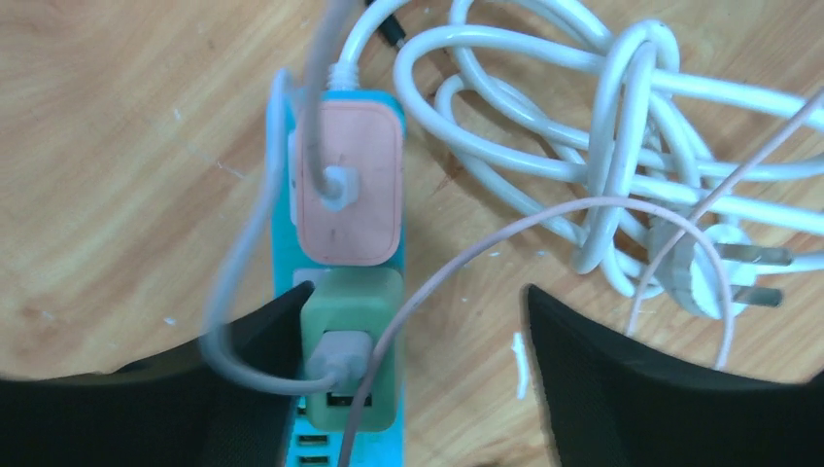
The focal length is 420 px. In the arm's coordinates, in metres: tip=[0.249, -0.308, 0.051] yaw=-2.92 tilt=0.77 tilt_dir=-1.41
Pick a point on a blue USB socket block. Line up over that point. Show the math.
Blue USB socket block: at (313, 445)
Spot straight below the gripper: (413, 269)
Error right in the picture ≈ -0.041 m
Error up in the picture ≈ -0.067 m
Picture right, in the arm's axes = (cos(yaw), sin(yaw)) = (cos(-2.92), sin(-2.92)) = (-0.976, -0.220)
Picture up, in the arm's axes = (-sin(yaw), cos(yaw)) = (0.220, -0.976)
Move = error right × picture right + error up × picture up = -0.041 × (-0.976, -0.220) + (-0.067) × (0.220, -0.976) = (0.025, 0.074) m
Goal = tip + move = (0.249, -0.308) + (0.025, 0.074) = (0.274, -0.234) m
Length of the move = √(0.025² + 0.074²) = 0.078 m
Already lined up (within 0.02 m)? 0.078 ≥ 0.02, so no
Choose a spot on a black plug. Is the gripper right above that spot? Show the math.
Black plug: at (390, 29)
Spot straight below the gripper: (413, 269)
Error right in the picture ≈ -0.012 m
Error up in the picture ≈ 0.099 m
Picture right, in the arm's axes = (cos(yaw), sin(yaw)) = (cos(-2.92), sin(-2.92)) = (-0.976, -0.220)
Picture up, in the arm's axes = (-sin(yaw), cos(yaw)) = (0.220, -0.976)
Move = error right × picture right + error up × picture up = -0.012 × (-0.976, -0.220) + 0.099 × (0.220, -0.976) = (0.033, -0.094) m
Goal = tip + move = (0.249, -0.308) + (0.033, -0.094) = (0.282, -0.402) m
Length of the move = √(0.033² + (-0.094)²) = 0.100 m
Lined up (within 0.02 m)? 0.100 ≥ 0.02, so no
